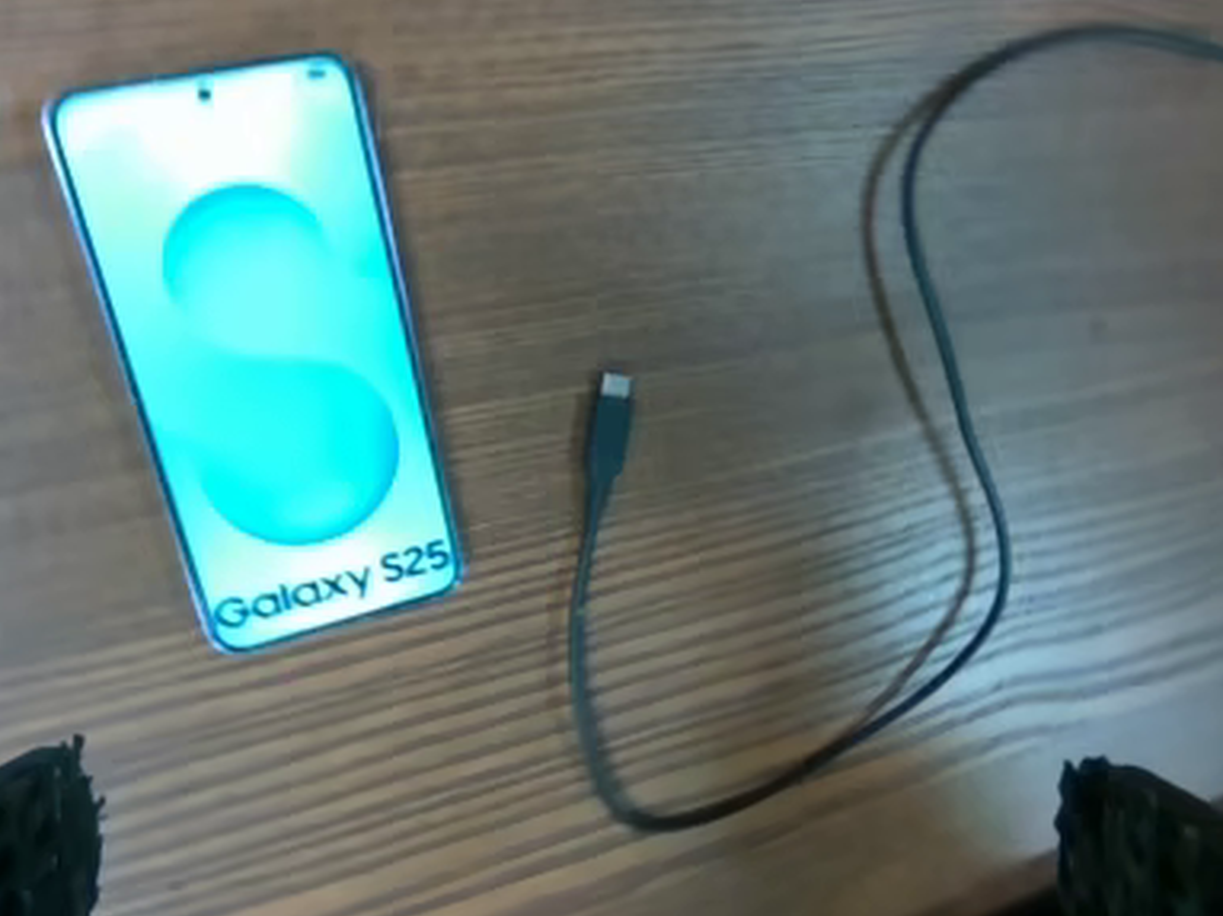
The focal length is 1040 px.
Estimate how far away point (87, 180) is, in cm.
23.5
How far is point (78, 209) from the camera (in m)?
0.236
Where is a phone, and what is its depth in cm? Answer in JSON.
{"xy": [218, 161], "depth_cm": 24.2}
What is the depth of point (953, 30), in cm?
31.1
